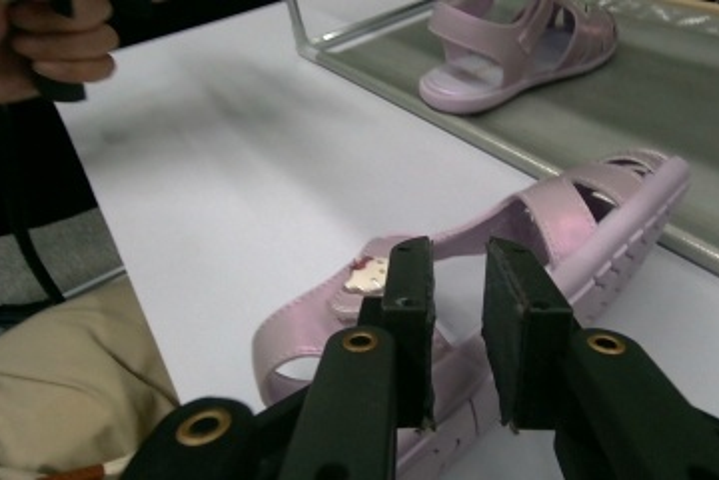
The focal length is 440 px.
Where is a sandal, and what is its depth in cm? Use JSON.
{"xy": [504, 57], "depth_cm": 26.9}
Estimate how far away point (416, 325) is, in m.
0.069
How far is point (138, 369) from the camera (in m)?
0.301
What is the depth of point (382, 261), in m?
0.122
